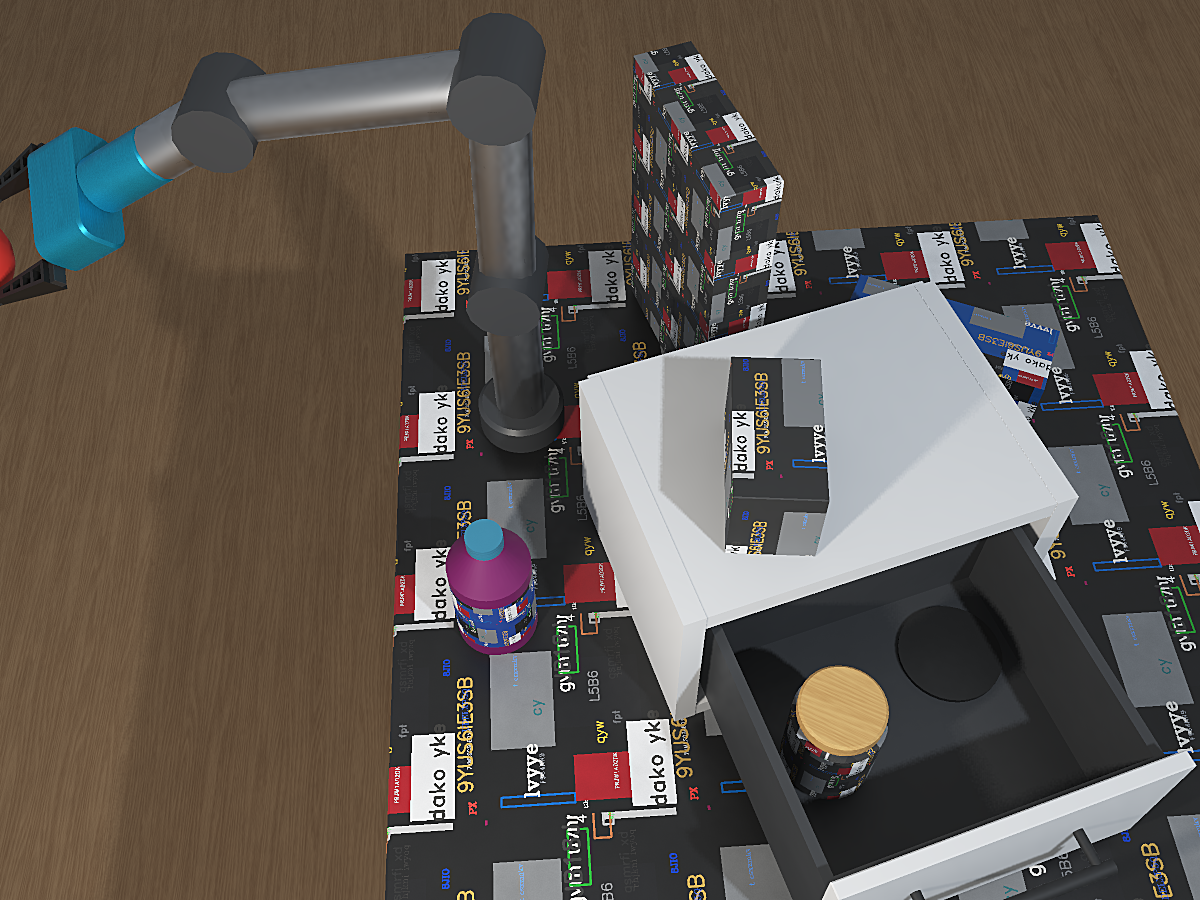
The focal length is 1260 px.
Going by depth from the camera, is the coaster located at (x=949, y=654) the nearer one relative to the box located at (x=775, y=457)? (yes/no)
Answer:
no
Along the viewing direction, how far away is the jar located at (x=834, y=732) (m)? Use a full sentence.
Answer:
The jar located at (x=834, y=732) appears at a camera distance of 0.896 m.
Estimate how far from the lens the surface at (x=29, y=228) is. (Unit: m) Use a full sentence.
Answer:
The surface at (x=29, y=228) appears at a camera distance of 2.534 m.
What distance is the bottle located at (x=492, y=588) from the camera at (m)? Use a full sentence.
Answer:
Seen from the camera, the bottle located at (x=492, y=588) lies at a depth of 0.985 m.
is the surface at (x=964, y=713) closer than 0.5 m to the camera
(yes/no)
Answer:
no
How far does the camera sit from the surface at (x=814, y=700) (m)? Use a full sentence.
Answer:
The z-distance from the camera to the surface at (x=814, y=700) is 0.910 m.
